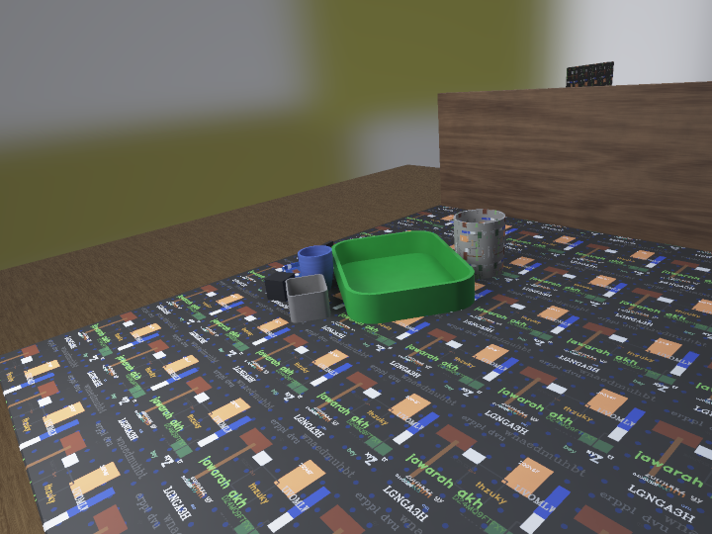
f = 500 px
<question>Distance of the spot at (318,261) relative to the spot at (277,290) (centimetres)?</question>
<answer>10 centimeters</answer>
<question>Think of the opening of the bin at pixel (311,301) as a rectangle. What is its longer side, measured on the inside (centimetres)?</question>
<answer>8 centimeters</answer>
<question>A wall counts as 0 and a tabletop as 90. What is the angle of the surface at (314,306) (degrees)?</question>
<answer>0°</answer>
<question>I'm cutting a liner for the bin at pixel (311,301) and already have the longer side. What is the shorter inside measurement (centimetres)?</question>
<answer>7 centimeters</answer>
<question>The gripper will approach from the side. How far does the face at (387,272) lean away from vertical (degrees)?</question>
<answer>90°</answer>
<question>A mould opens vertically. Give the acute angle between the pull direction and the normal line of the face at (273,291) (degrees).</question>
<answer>90°</answer>
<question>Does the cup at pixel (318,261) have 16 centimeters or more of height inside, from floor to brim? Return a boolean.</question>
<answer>False</answer>
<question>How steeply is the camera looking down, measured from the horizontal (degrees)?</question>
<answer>21°</answer>
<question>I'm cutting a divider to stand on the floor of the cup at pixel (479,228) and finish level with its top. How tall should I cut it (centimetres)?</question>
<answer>11 centimeters</answer>
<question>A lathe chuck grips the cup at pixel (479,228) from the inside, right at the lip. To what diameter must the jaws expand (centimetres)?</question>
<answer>9 centimeters</answer>
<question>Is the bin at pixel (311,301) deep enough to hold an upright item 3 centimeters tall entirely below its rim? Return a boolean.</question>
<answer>True</answer>
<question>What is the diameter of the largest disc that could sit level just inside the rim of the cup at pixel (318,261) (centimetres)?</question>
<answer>6 centimeters</answer>
